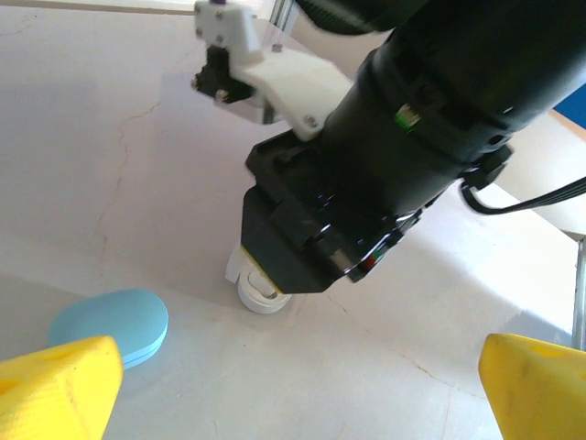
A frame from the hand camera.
depth from camera for point (406,276)
Tell me briefly.
Roughly 35.0 centimeters.
Please tell me the depth of point (408,255) as seen from the camera. Answer in a sentence.
That's 37.5 centimeters.
What's the z-distance of point (157,385) from the camera? Tell me briefly.
Approximately 20.3 centimeters.
Is it point (422,332) or point (413,422) that's farther from the camera? Answer in a sentence.
Point (422,332) is deeper.
Can you tell how far point (111,265) is from the camera? Answer in a sentence.
I'd estimate 24.3 centimeters.
Tell me the distance from the camera to point (167,116). Answer in a sentence.
I'd say 38.3 centimeters.
How far apart, point to point, are point (157,385) and point (111,265)? Tell me briefly.
8.8 centimeters
